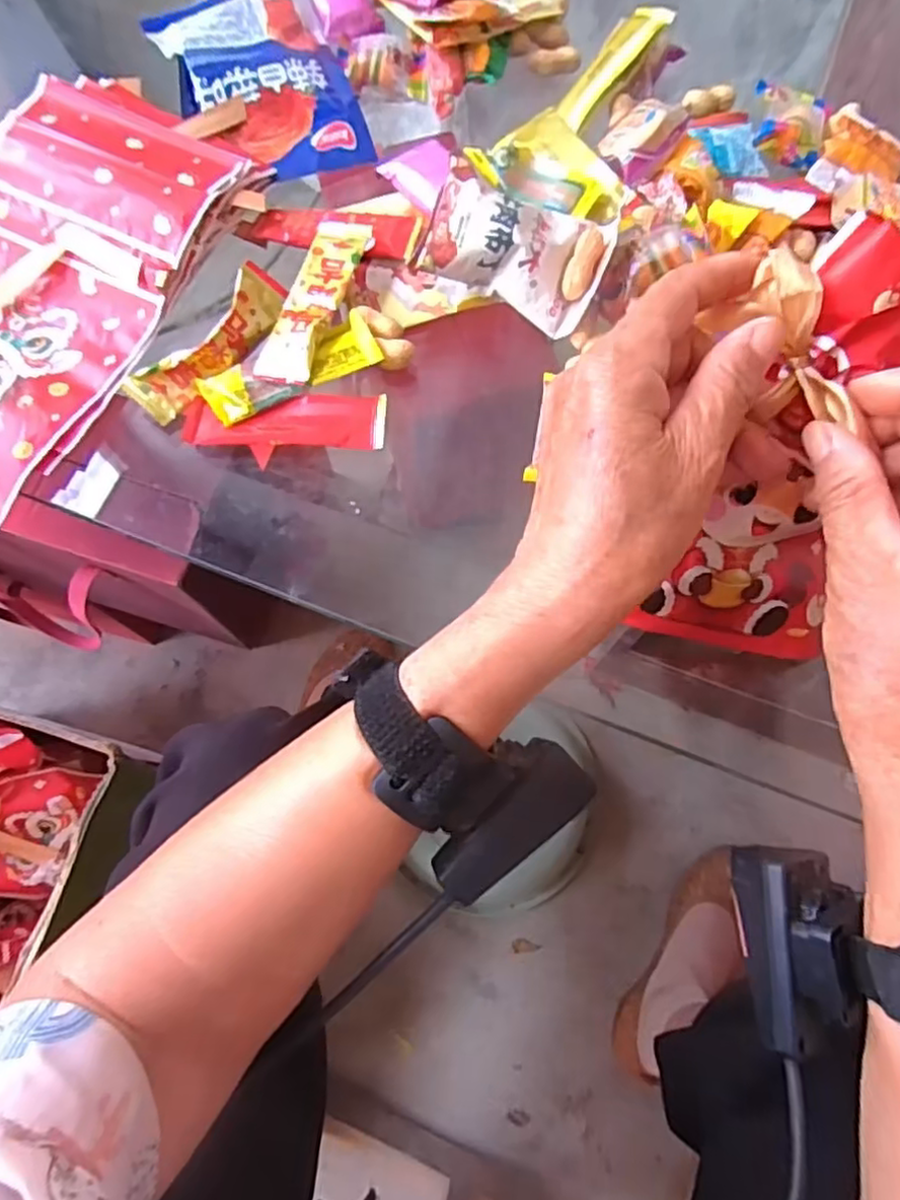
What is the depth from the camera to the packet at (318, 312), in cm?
38.3
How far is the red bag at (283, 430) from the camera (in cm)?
36.8
